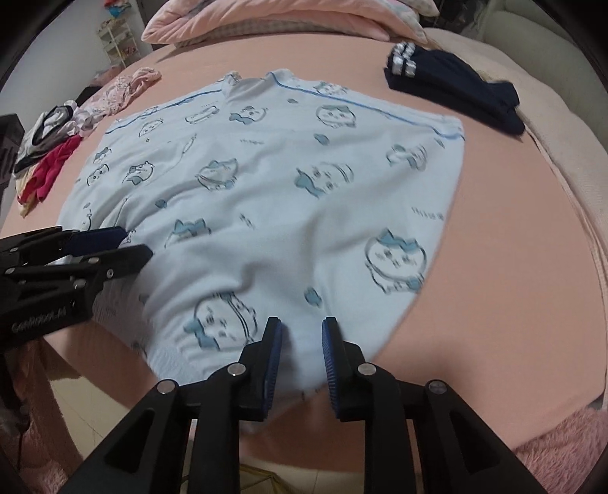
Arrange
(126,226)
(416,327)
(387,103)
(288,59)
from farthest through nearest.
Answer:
(288,59)
(387,103)
(126,226)
(416,327)

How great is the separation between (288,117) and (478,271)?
0.205 meters

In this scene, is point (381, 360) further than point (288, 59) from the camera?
No

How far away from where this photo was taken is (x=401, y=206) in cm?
14.2

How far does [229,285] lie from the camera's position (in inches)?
4.77

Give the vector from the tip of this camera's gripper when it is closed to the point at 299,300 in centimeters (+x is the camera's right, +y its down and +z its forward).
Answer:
(-0.4, -1.6, -0.9)

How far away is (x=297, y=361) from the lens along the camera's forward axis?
10.7 cm

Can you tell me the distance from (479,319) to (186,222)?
0.658 ft

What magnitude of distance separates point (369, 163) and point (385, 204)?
0.041 m

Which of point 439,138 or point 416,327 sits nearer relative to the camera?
point 416,327

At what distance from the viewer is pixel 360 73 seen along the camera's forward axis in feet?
0.854

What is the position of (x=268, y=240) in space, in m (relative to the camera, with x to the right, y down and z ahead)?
(-0.021, -0.012, 0.134)

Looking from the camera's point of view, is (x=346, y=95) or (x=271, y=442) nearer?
(x=271, y=442)

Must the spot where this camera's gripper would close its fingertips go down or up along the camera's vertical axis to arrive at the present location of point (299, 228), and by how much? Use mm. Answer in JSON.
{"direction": "up", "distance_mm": 55}

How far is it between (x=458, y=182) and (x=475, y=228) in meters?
0.045

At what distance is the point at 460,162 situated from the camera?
0.161m

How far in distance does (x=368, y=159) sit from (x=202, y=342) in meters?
0.165

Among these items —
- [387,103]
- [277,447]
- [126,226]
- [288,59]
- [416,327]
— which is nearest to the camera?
[277,447]

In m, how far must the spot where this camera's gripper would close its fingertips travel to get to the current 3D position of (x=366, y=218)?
0.073

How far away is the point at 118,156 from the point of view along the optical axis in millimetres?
200

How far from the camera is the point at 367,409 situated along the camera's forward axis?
0.213ft

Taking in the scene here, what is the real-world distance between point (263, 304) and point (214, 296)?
0.028 m

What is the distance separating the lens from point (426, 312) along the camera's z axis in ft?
0.388

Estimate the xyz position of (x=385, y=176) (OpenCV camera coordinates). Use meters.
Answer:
(0.057, -0.060, 0.154)

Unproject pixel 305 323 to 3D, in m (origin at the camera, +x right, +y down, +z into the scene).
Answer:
(0.000, 0.031, 0.115)

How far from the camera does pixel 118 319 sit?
113 millimetres

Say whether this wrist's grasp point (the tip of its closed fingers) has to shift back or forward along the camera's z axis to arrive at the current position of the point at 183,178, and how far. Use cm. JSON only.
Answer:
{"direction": "forward", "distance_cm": 3.5}
